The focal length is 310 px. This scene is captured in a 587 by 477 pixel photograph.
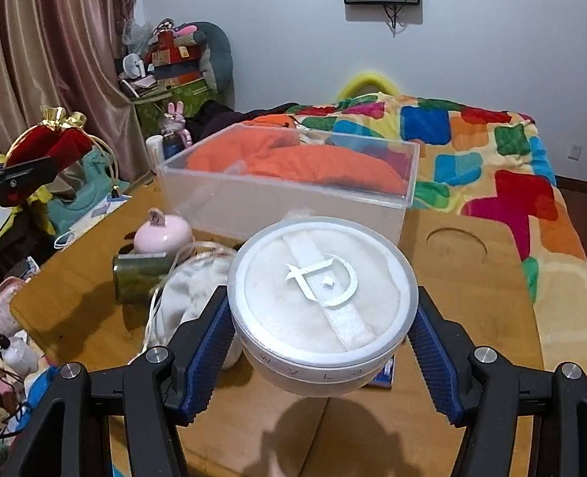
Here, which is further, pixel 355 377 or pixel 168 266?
pixel 168 266

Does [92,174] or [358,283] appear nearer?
[358,283]

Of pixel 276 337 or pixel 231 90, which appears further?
pixel 231 90

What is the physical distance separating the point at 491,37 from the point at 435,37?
1.024 ft

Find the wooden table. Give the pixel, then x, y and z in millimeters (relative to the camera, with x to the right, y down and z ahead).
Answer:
[485, 300], at (166, 58, 236)

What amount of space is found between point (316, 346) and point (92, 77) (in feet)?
6.847

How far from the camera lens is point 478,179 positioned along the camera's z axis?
1.960 ft

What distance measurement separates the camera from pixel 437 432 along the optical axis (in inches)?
6.07

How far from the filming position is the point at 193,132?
121.4 centimetres

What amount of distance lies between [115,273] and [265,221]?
14.4cm

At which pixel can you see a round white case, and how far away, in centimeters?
(320, 309), 9.8 centimeters

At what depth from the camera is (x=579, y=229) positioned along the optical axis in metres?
1.125

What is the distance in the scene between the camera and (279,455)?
153 millimetres

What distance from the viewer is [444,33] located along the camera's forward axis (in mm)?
1230

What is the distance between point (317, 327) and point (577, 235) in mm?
644

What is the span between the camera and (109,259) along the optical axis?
0.311 meters

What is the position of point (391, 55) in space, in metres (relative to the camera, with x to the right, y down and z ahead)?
(0.513, -0.979, 1.424)

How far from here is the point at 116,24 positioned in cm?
152.9

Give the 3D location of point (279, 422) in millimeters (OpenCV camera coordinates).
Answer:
(-11, 115, 172)
